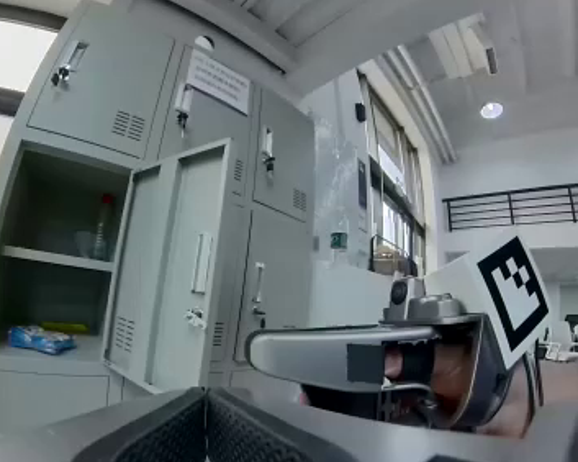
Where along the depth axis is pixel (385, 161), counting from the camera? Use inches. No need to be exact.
161 inches.
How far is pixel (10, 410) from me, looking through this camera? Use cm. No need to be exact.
18 centimeters.
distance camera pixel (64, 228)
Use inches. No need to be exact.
22 inches.
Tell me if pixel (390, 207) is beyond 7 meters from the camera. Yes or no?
No.
